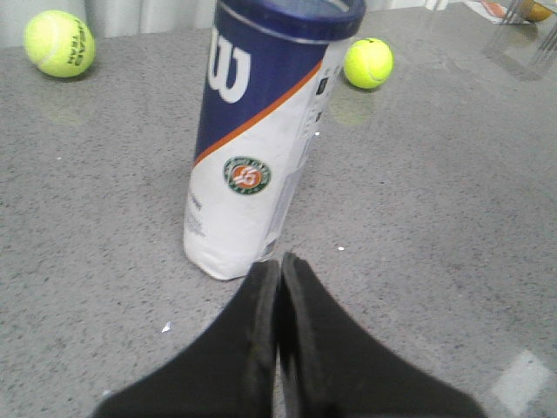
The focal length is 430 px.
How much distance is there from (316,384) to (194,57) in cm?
54.9

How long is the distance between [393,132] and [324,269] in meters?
0.253

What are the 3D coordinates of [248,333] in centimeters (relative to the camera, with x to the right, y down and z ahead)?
(-0.6, 2.7, 7.9)

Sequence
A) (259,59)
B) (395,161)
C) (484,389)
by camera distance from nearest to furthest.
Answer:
(259,59), (484,389), (395,161)

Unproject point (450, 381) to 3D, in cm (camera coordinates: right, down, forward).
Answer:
(12.5, 14.1, 31.5)

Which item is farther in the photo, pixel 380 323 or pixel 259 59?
pixel 380 323

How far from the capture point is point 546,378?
336 mm

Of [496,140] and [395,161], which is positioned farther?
[496,140]

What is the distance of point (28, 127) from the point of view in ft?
1.312

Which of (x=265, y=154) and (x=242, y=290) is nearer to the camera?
(x=242, y=290)

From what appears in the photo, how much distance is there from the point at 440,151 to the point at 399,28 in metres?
0.376

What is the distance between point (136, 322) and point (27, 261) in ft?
0.301

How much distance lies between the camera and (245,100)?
21.9 centimetres

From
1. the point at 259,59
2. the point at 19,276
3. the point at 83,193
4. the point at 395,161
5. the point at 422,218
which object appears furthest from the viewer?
the point at 395,161

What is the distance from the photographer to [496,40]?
88.6 centimetres

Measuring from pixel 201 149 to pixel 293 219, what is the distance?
158 mm

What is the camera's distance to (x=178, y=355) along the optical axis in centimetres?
7.1

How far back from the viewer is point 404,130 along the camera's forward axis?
0.554 meters

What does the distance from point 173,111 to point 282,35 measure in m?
0.303

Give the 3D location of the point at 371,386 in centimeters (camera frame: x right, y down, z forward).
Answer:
(1.3, 2.8, 6.2)

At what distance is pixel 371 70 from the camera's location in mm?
569

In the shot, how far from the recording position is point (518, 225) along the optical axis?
46.4 cm

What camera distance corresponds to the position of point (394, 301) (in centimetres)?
35.5
